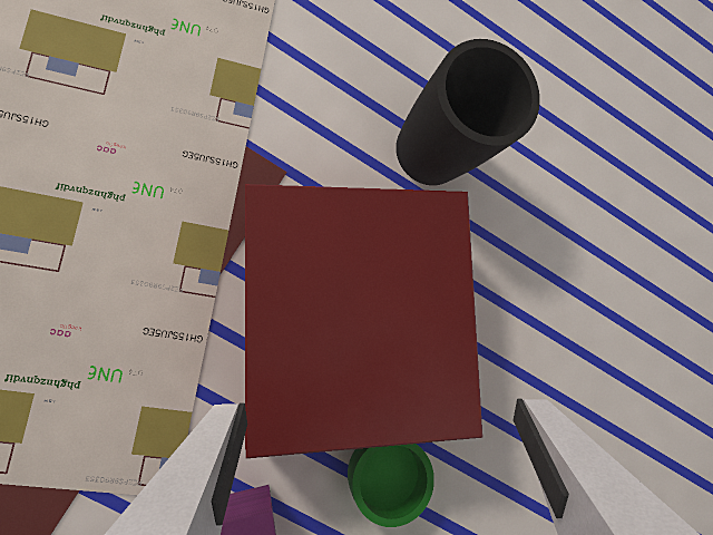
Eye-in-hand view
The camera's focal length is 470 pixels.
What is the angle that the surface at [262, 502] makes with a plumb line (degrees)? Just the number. 0
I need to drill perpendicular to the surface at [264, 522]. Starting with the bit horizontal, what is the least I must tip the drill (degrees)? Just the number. 90
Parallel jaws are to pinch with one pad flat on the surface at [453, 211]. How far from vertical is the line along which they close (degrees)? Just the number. 0
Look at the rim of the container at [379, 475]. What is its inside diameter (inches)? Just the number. 1.4
